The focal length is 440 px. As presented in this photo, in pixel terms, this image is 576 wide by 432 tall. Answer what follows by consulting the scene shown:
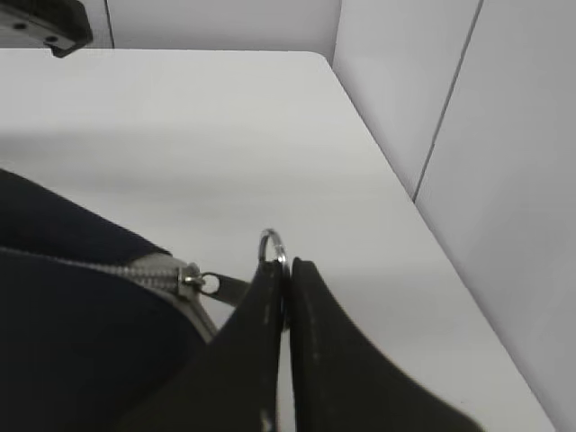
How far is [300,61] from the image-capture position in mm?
710

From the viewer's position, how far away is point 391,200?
0.432 meters

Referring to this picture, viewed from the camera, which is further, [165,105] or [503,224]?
[165,105]

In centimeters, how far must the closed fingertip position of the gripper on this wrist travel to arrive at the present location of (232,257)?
24.1

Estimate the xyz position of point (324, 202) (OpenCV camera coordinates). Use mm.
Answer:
(33, 3, 423)

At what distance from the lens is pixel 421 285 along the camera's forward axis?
0.345 m

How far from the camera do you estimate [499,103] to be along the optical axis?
31.8 centimetres

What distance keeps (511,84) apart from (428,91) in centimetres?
11.3

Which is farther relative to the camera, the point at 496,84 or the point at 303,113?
the point at 303,113

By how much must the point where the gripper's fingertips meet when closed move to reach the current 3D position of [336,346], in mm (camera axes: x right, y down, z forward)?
(9, 0, -43)

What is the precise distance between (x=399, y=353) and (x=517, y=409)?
2.91 inches

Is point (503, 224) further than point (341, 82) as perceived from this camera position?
No

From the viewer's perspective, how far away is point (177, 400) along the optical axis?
0.063m

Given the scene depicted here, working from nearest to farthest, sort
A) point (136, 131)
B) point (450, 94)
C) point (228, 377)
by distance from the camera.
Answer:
point (228, 377)
point (450, 94)
point (136, 131)

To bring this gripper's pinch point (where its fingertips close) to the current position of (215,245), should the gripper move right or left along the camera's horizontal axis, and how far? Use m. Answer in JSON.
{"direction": "left", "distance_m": 0.061}

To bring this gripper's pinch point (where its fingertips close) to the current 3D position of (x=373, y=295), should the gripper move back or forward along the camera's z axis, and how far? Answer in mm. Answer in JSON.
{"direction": "forward", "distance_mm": 213}

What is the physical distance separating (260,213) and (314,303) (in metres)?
0.311

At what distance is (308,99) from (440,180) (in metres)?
0.259

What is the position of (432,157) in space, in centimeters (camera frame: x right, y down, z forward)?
(13.2, -3.9, 41.1)

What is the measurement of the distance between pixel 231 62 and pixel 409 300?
49.2cm

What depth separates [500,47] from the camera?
31.5cm

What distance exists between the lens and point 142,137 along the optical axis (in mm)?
495

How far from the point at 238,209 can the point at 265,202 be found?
0.090 feet

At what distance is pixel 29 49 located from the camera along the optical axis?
0.672m

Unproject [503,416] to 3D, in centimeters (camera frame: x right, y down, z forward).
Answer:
(12.7, 12.9, 26.5)

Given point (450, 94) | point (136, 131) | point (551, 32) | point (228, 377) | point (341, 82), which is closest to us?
point (228, 377)

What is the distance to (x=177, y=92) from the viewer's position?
1.937ft
